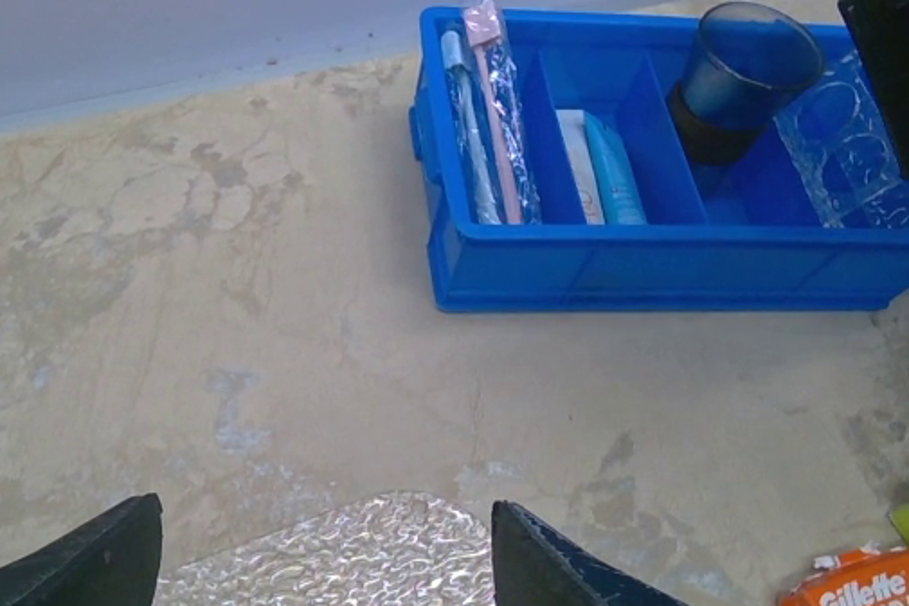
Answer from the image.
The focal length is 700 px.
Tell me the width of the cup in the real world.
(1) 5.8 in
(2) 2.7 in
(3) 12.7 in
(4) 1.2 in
(2) 2.7 in

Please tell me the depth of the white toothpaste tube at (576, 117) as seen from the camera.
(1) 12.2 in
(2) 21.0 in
(2) 21.0 in

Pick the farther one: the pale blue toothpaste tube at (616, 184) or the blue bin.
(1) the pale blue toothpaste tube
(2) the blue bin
(1) the pale blue toothpaste tube

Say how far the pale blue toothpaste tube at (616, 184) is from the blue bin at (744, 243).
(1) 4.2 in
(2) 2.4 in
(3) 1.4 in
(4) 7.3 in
(1) 4.2 in

